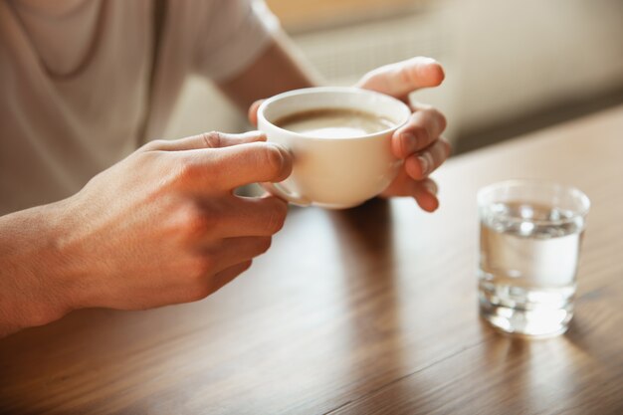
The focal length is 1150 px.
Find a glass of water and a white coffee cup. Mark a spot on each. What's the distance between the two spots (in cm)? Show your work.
Glass of water: at (529, 254), depth: about 71.7 cm
White coffee cup: at (333, 156), depth: about 65.4 cm
Difference across the image: about 13.6 cm
Depth difference = 71.7 - 65.4 = 6.3 cm
Straight-line distance = sqrt(difference across the image^2 + depth difference^2) = sqrt(13.6^2 + 6.3^2) = 15.0 cm
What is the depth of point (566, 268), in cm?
72.3
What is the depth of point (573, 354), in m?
0.703
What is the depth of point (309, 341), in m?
0.718
